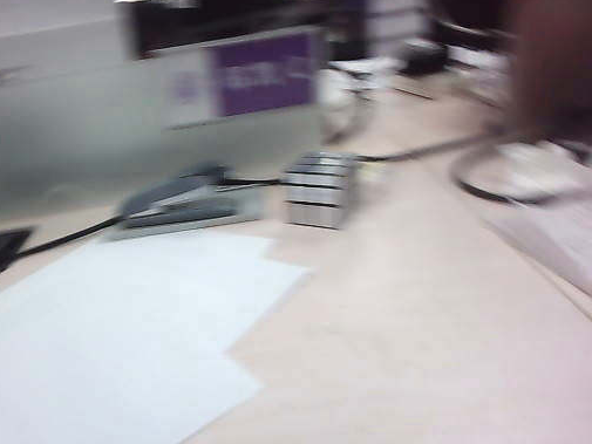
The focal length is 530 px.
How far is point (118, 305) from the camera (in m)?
0.458
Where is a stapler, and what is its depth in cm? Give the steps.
Location: (202, 198)
Edge pixels: (120, 208), (258, 187)
Size in the image = sqrt((258 - 120)^2 + (208 - 187)^2) = 140 px
Physical size ≈ 16.4 cm
Distance from the camera = focal length * physical size / size in the image = 530 * 16.4 / 140 = 62.1 cm
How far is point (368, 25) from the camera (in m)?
3.583
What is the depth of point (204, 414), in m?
0.327
